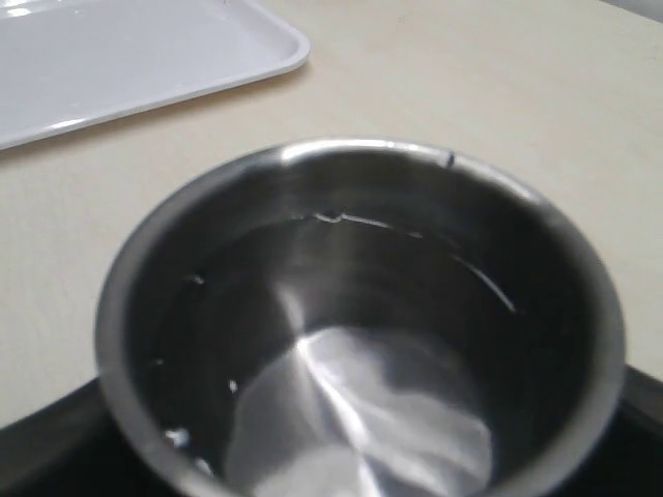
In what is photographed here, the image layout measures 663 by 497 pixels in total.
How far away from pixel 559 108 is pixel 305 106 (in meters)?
0.141

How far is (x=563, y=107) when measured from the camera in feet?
0.937

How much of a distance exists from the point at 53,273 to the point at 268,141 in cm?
11.2

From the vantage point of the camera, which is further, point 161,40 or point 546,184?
point 161,40

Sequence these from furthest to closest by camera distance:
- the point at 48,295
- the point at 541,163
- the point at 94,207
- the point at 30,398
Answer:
the point at 541,163, the point at 94,207, the point at 48,295, the point at 30,398

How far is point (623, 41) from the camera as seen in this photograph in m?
0.350

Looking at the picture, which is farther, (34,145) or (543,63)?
(543,63)

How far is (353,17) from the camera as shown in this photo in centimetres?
36.2

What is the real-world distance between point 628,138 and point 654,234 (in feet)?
0.243

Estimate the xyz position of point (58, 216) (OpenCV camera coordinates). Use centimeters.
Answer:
(-10.8, -0.5, 20.4)

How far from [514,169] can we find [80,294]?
19.2 centimetres

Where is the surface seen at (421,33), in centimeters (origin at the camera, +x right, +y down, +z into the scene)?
(6.1, -13.2, 34.6)

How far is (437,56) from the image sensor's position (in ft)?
1.061

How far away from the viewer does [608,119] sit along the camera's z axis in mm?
278

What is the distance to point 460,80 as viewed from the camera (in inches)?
11.92

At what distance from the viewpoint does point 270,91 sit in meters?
0.284

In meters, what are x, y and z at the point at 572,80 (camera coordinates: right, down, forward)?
(0.145, -0.089, 0.309)

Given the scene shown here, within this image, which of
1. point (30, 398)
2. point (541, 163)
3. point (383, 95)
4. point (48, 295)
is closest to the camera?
point (30, 398)

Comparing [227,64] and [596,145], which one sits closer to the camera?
[596,145]

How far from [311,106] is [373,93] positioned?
0.124ft

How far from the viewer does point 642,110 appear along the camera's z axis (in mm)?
287

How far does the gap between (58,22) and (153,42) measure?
7.0 centimetres

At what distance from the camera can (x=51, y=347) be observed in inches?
6.38
